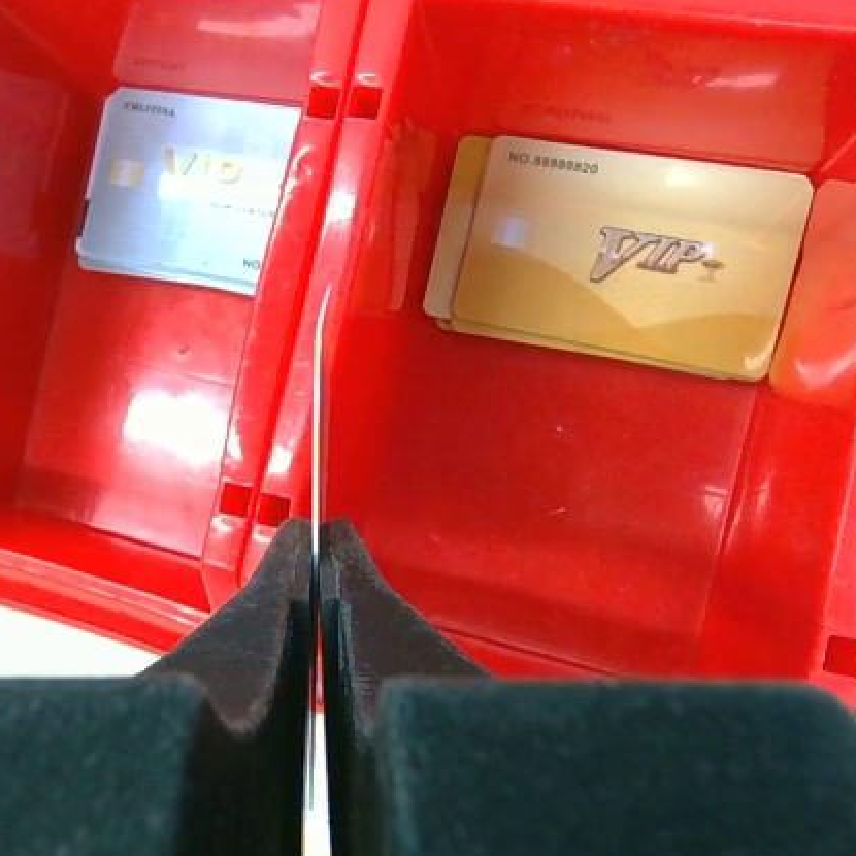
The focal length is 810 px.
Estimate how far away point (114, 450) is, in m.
0.266
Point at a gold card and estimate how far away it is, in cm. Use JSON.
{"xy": [646, 258], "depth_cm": 21.9}
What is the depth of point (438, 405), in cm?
23.9
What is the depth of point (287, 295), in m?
0.174
